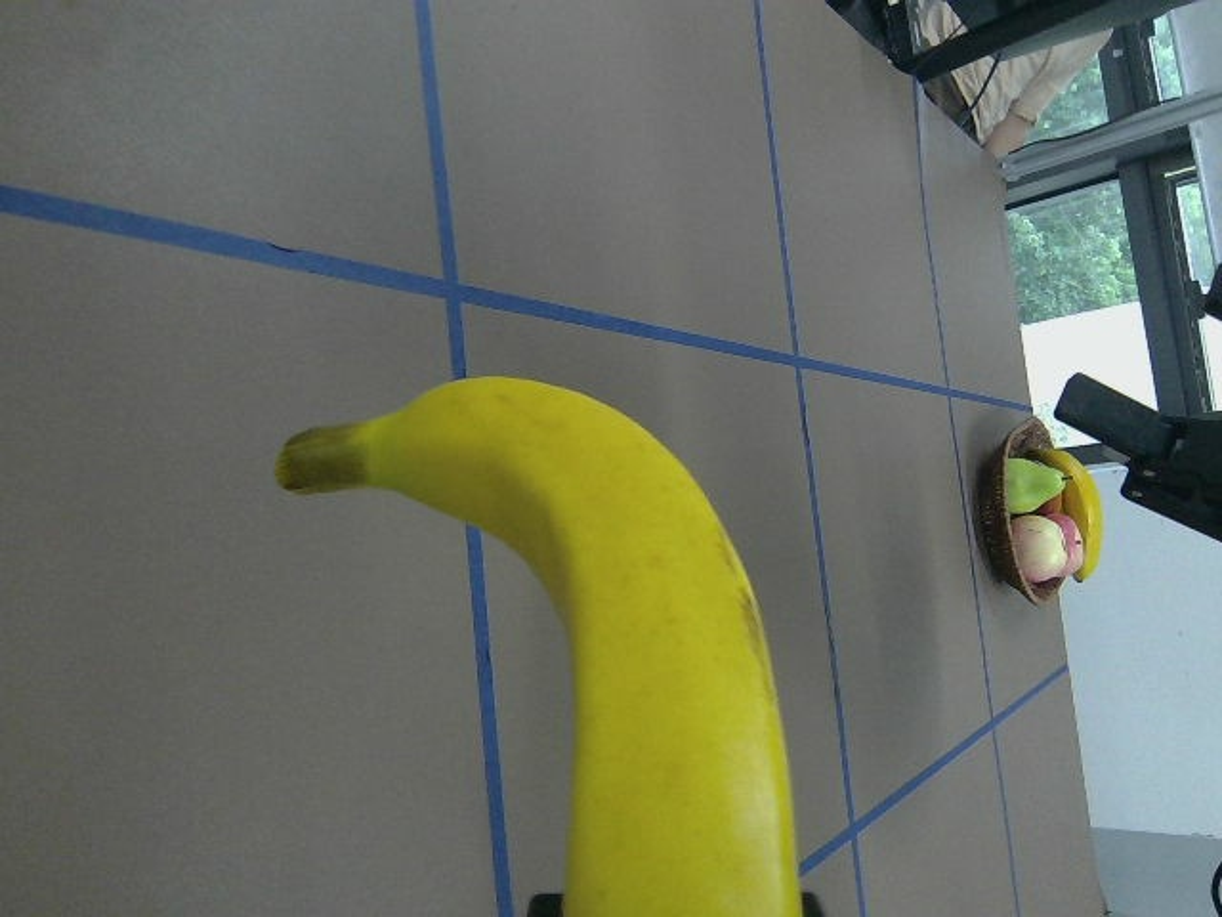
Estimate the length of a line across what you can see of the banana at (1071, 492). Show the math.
True size ≈ 16.6 cm
Edges: (1057, 449), (1097, 566)
Apparent size = √((1097 − 1057)² + (566 − 449)²) = 124 px
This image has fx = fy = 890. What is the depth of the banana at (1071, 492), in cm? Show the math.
Distance from the camera = focal length × true size ÷ apparent size = 890 × 16.6 ÷ 124 = 119.1 cm
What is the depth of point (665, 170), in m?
0.65
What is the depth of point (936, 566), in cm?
98.1
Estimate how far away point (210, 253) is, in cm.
36.6
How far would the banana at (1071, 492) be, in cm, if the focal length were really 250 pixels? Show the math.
Distance from the camera = focal length × true size ÷ apparent size = 250 × 16.6 ÷ 124 = 33.5 cm
